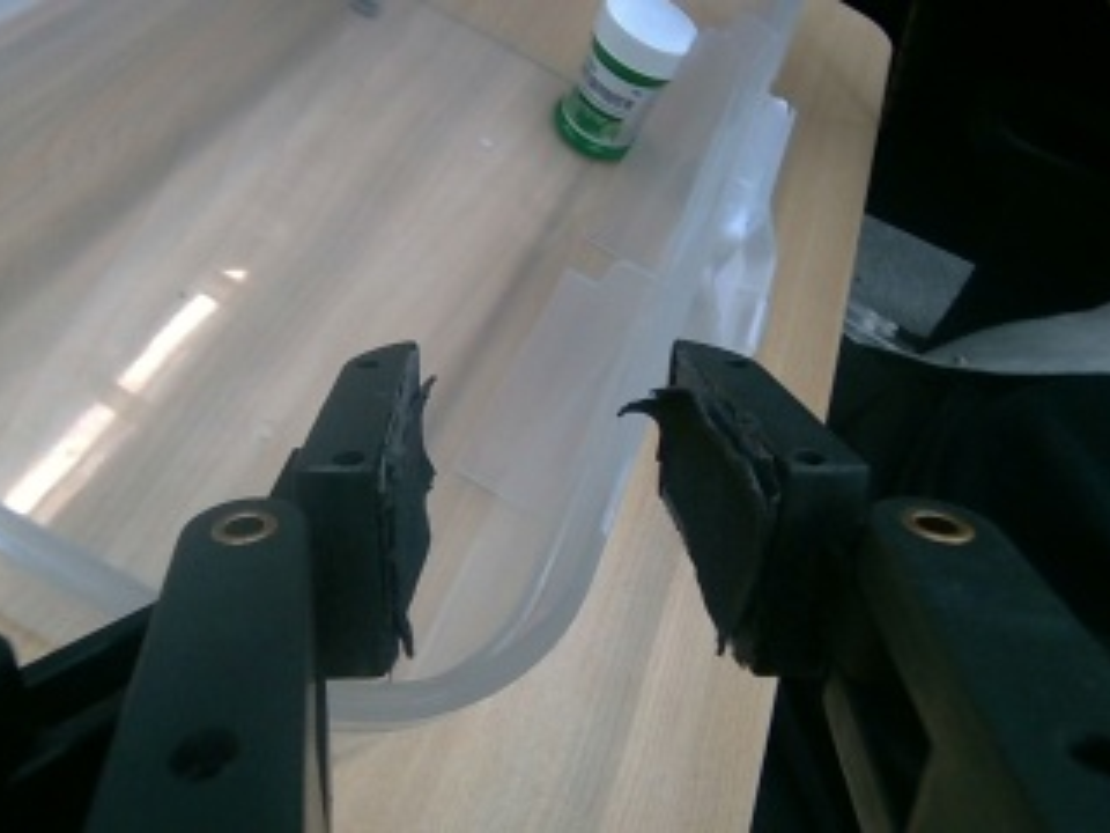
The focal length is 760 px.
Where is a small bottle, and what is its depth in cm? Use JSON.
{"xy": [643, 71], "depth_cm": 29.0}
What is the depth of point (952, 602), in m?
0.06
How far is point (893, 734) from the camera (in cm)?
7.1
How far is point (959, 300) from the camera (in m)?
0.47
